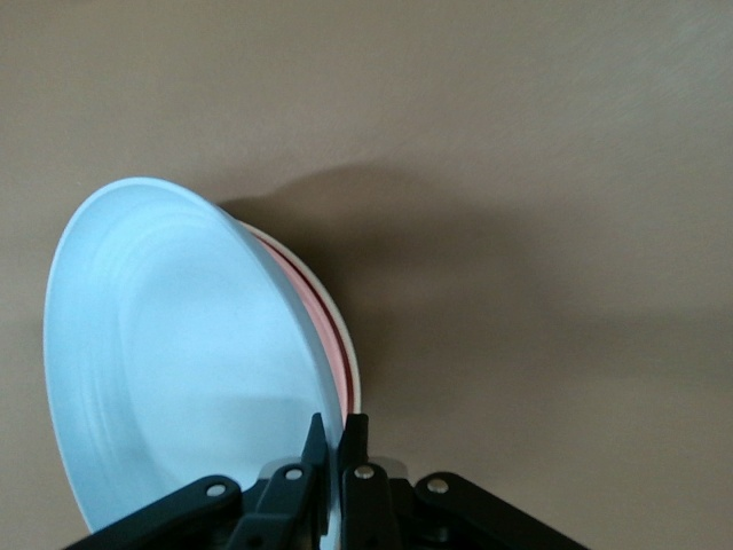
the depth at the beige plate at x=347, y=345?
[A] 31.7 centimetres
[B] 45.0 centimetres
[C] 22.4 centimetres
[C] 22.4 centimetres
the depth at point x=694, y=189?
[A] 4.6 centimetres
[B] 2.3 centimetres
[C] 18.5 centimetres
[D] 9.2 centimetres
[C] 18.5 centimetres
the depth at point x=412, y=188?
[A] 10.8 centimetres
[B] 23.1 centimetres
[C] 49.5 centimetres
[B] 23.1 centimetres
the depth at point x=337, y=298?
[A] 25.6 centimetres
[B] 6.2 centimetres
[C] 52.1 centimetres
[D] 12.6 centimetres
[A] 25.6 centimetres
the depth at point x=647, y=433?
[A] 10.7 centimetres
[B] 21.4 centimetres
[B] 21.4 centimetres
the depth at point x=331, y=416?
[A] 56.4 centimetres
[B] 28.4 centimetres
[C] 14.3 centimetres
[C] 14.3 centimetres
